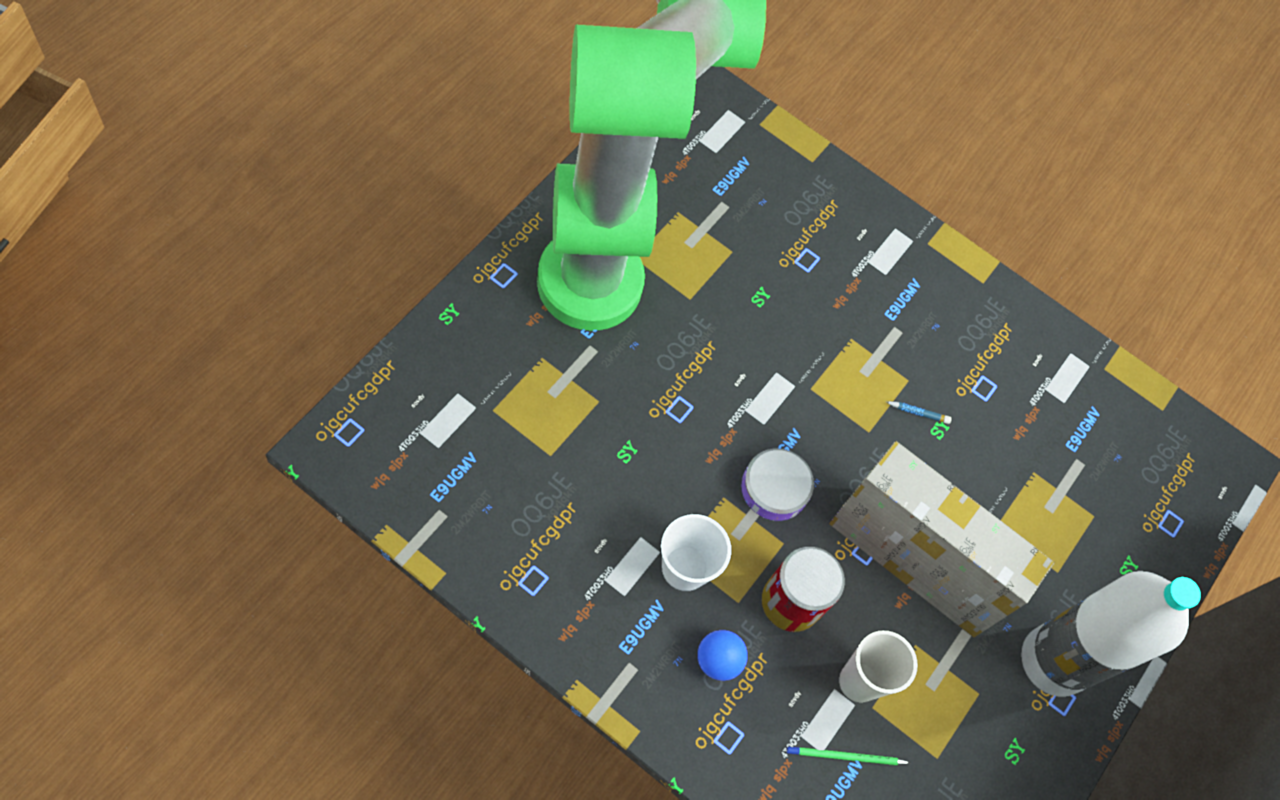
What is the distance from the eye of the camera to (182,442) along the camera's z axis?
218.7cm

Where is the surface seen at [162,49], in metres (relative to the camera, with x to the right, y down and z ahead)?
(-0.911, -0.669, 2.492)

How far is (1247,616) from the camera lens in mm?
1946

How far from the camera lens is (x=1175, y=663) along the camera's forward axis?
209.3 cm

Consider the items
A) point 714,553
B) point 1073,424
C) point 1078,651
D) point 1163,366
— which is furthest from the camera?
point 1163,366

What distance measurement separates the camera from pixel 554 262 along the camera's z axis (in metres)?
1.679

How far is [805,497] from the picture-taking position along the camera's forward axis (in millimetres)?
1591

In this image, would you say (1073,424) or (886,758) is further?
(1073,424)

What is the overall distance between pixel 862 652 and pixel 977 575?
16.0cm

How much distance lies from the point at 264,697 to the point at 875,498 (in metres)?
1.076

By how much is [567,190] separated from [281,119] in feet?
3.858

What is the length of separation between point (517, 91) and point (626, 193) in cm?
120.8

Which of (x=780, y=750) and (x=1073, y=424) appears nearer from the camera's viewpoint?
(x=780, y=750)

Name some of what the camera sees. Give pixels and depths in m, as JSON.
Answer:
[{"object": "pen", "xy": [921, 412], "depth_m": 1.688}, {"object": "cup", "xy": [694, 552], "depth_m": 1.578}]

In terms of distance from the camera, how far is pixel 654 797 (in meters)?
2.052

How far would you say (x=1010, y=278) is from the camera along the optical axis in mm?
1798

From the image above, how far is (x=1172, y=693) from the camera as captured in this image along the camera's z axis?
6.592 ft

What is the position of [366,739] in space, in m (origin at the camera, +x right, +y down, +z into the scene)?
(-0.426, 0.529, 2.033)
